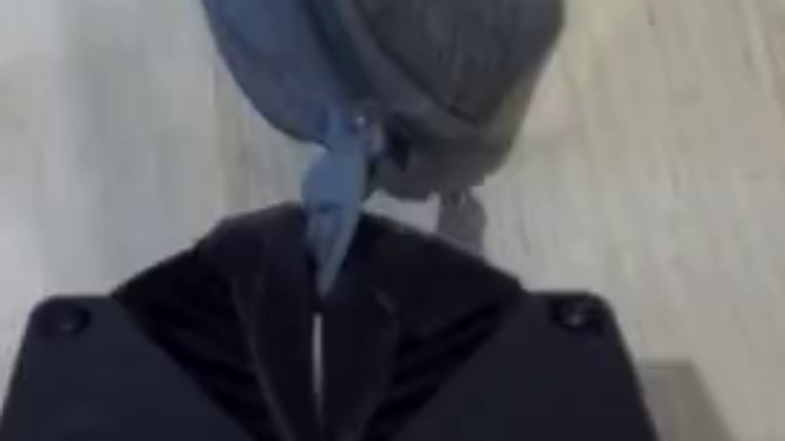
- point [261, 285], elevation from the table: 13.4 centimeters
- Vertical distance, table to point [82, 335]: 14.9 centimeters
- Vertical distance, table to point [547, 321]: 13.0 centimeters
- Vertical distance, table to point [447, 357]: 13.8 centimeters
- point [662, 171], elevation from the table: 0.0 centimeters
